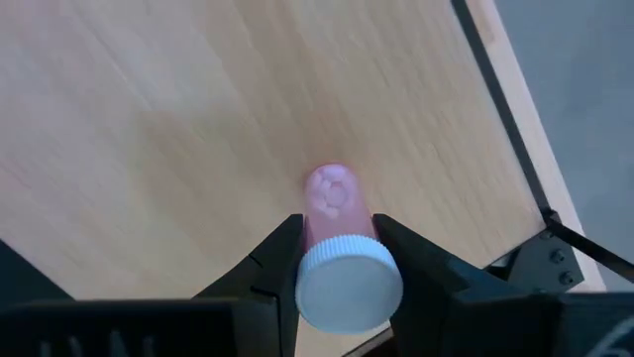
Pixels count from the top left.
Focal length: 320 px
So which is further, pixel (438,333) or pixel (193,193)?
Pixel (193,193).
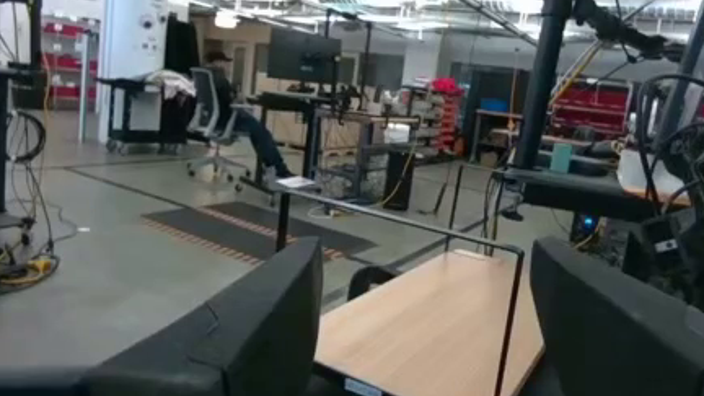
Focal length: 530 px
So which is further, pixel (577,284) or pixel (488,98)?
Pixel (488,98).
